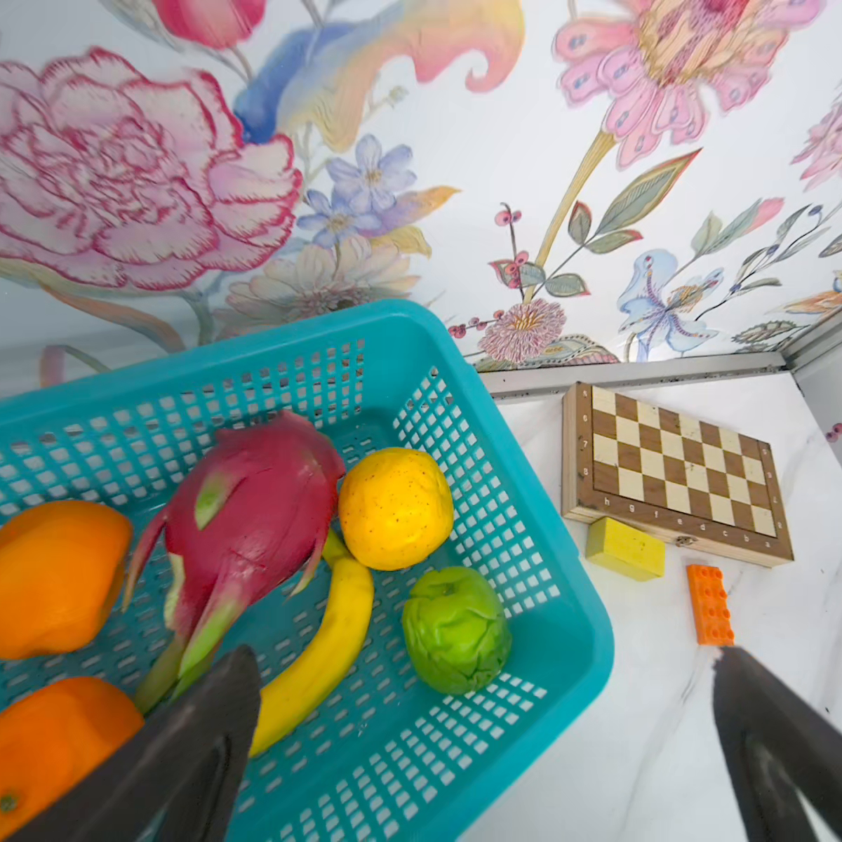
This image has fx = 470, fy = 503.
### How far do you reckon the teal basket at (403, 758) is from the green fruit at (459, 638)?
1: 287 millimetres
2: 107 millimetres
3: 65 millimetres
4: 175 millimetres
3

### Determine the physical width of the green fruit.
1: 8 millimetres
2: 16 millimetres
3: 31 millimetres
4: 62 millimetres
4

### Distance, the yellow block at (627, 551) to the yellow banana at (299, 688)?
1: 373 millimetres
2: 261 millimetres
2

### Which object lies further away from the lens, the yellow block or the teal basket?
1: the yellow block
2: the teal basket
1

